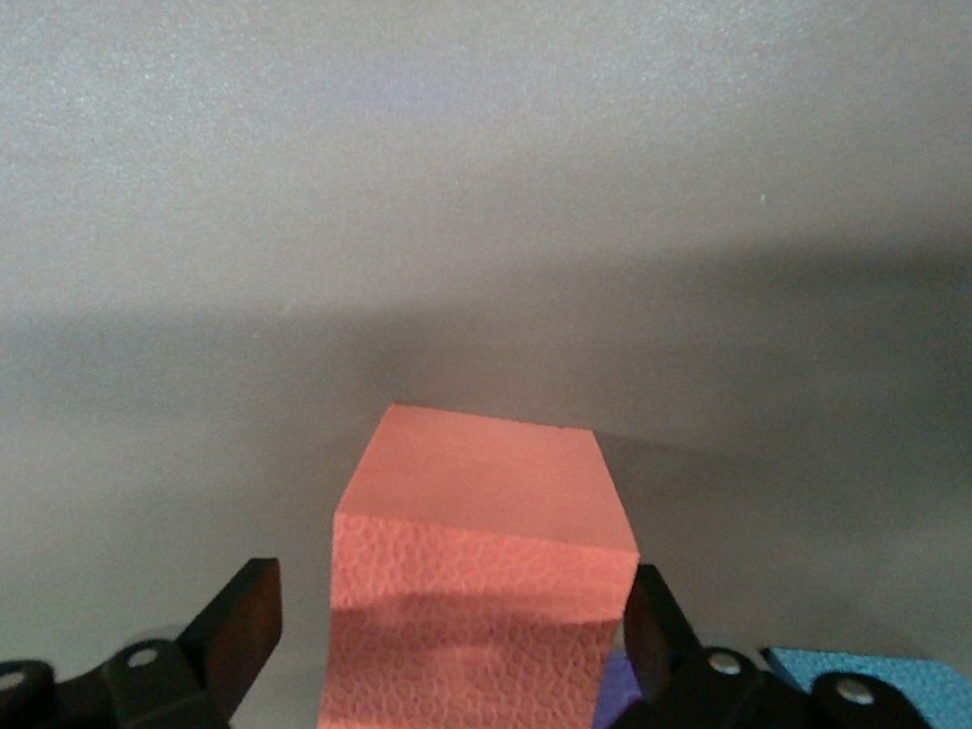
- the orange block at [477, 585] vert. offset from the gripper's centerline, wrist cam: 1 inch up.
